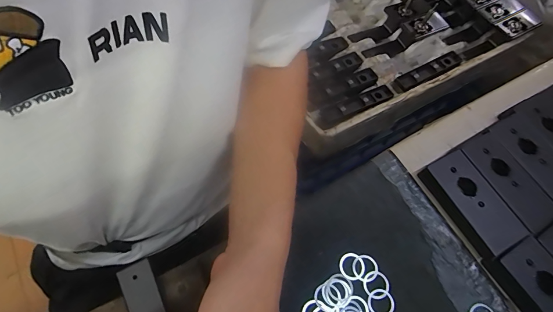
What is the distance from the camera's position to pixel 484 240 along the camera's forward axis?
0.324 meters

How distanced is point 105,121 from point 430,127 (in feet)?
1.184

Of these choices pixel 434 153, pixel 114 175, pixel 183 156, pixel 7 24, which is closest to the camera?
pixel 7 24

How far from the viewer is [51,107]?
7.93 inches

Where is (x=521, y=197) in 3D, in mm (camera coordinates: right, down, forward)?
(256, 43, 345)

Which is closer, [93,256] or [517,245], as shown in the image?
[517,245]

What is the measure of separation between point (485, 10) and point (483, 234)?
582 mm

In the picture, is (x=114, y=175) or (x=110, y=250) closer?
(x=114, y=175)

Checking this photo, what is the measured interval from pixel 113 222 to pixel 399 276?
0.300 metres

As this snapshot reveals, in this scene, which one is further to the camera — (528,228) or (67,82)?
(528,228)

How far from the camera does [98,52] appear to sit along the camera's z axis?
20.0 centimetres

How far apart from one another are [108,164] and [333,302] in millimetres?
238

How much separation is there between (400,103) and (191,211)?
1.349 feet

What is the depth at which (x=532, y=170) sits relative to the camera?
14.16 inches

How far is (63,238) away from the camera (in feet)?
1.078

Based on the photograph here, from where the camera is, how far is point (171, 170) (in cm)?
32.6

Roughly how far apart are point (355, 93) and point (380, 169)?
10.33 inches

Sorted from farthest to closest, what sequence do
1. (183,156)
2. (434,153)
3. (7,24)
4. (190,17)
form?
(434,153)
(183,156)
(190,17)
(7,24)

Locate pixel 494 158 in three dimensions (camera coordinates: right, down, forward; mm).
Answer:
(239, 2, 363)

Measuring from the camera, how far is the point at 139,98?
240 millimetres

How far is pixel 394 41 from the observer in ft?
2.321

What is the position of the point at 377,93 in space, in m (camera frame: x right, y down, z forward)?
(0.186, -0.115, 0.608)

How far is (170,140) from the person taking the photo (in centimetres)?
29.1
